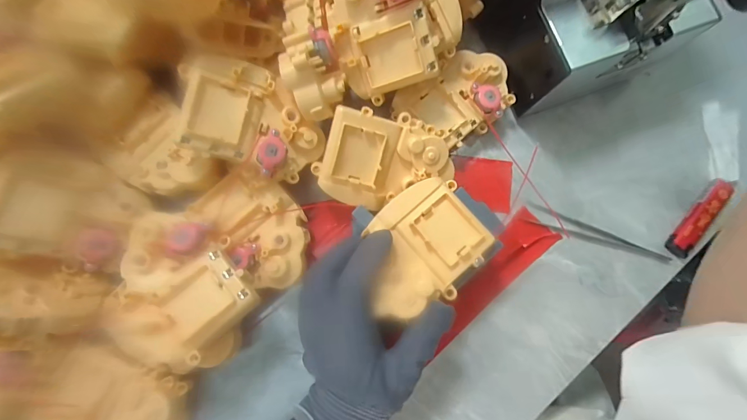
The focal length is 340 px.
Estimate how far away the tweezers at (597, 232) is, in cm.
29.6
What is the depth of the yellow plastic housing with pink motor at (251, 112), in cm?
24.6
